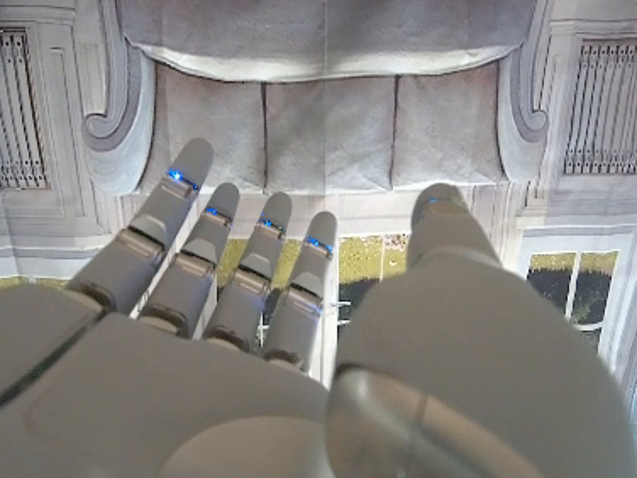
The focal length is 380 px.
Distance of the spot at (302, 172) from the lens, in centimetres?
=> Its depth is about 55.8 centimetres.
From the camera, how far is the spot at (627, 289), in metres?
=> It's about 0.739 metres away.
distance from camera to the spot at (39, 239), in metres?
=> I'd estimate 0.501 metres.
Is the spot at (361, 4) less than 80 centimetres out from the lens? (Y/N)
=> Y
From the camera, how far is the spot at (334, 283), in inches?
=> Close to 23.2 inches.
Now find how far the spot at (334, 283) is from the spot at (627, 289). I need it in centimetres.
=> approx 55.8 centimetres
